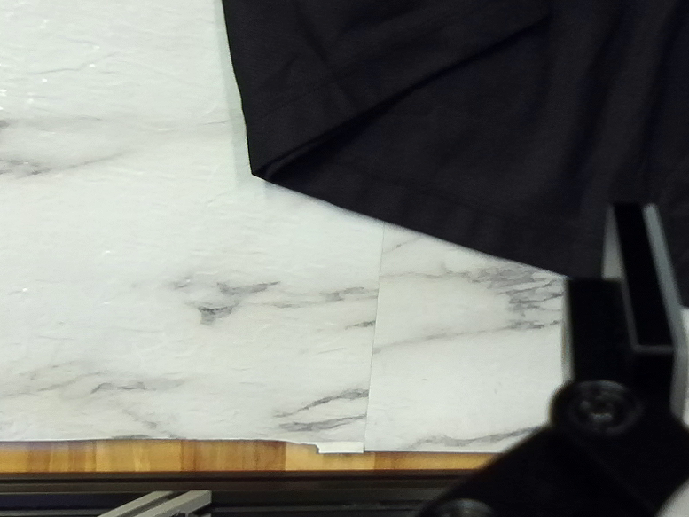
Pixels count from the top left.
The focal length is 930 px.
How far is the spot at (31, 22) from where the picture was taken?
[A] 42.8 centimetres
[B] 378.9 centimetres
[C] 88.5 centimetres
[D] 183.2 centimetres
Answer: [A]
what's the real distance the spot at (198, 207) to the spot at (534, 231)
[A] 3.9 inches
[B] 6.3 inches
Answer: [B]
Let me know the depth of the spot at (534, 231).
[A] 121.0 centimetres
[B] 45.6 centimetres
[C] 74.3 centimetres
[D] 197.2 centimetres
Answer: [B]
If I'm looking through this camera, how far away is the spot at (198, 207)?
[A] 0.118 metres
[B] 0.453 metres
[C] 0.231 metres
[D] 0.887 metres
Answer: [B]
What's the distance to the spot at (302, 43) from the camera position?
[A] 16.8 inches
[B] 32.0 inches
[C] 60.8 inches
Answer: [A]
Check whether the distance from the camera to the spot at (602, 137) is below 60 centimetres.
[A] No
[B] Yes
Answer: [B]
